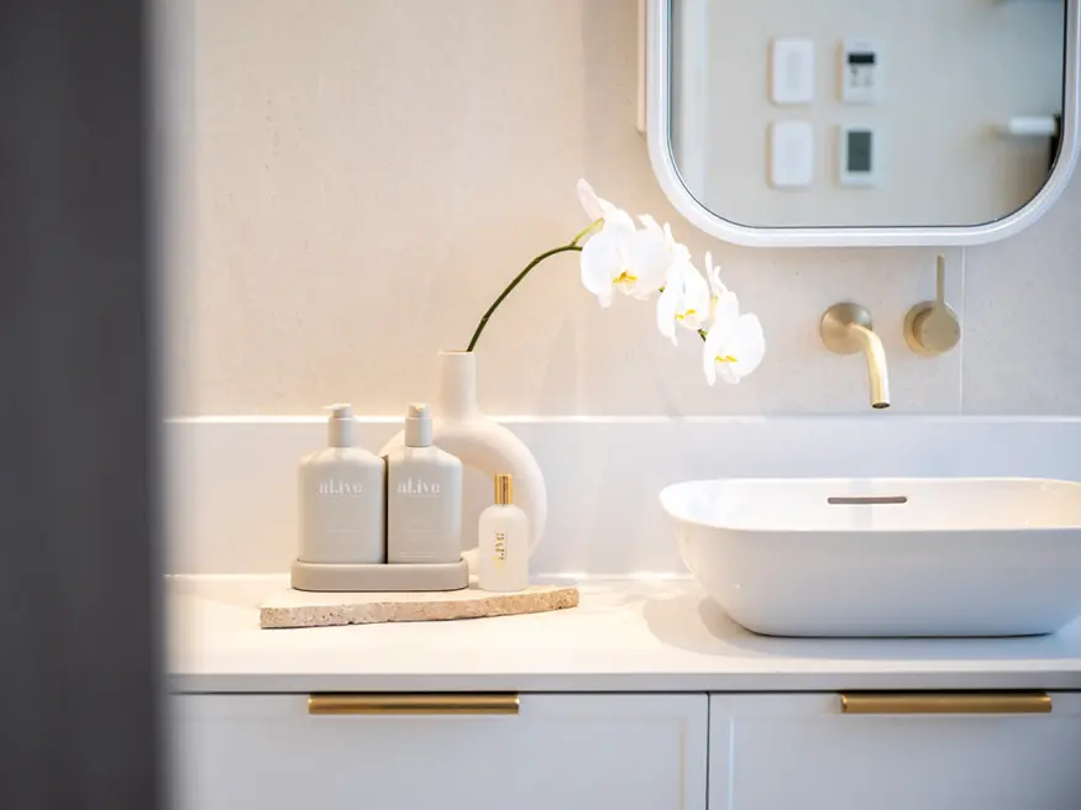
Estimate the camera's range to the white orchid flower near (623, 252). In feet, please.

Its depth is about 6.3 feet.

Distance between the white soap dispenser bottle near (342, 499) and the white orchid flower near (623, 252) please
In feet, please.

The distance is about 1.3 feet.

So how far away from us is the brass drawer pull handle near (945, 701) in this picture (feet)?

It's 5.7 feet away.

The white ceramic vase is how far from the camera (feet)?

Maybe 6.5 feet.

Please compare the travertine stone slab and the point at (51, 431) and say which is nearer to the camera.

That would be the point at (51, 431).

